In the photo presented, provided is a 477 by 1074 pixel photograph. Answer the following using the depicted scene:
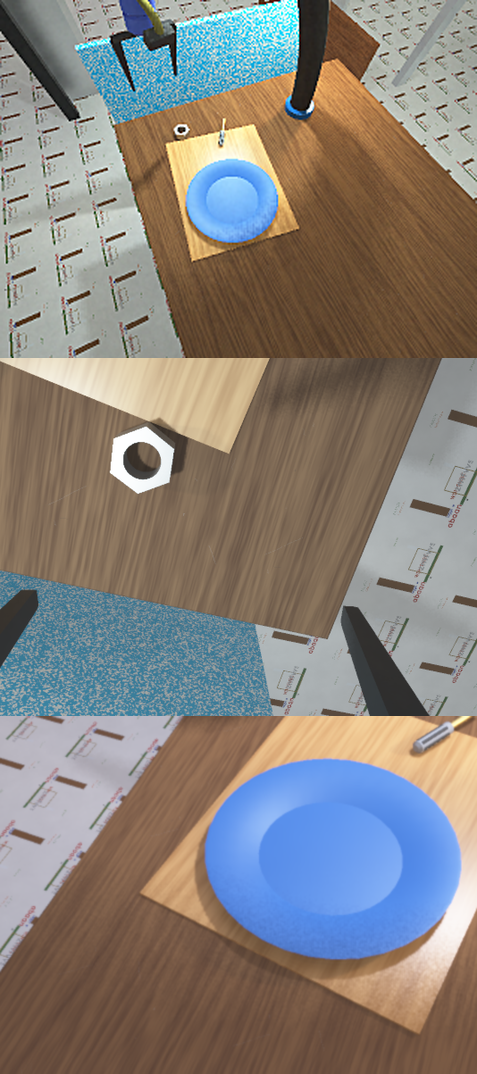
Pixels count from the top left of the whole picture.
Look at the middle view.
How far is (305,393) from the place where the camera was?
1.076 ft

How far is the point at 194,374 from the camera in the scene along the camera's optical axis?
31.5cm

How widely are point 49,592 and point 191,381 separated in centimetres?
40.6

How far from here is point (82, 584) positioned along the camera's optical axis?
1.205 ft

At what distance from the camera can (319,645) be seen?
56.49 inches

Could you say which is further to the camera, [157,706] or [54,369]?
[157,706]

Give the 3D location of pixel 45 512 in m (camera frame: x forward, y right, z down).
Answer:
(0.344, -0.137, -0.017)

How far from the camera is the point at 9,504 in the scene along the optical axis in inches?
13.39

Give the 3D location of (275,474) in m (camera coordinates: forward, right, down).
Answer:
(0.347, 0.026, -0.044)

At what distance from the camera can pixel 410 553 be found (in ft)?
4.412

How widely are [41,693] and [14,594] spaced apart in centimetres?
18.1

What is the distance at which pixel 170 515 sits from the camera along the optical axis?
352 mm

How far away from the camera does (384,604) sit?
1.399 metres

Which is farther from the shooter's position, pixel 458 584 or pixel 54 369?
pixel 458 584

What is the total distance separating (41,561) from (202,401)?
0.166 m
